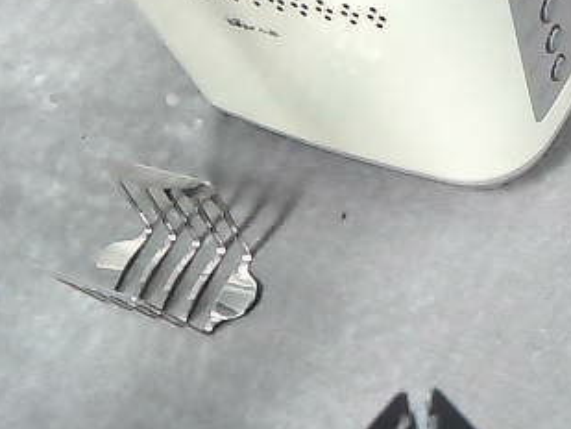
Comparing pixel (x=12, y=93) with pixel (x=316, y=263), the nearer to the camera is pixel (x=316, y=263).
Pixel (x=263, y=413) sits 447 mm from the camera.
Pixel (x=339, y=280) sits 471 mm from the camera.
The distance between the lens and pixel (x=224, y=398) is 461 mm.
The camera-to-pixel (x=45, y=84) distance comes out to 661 mm.
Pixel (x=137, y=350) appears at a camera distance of 501 mm.
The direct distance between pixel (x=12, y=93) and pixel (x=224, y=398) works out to 328 mm.
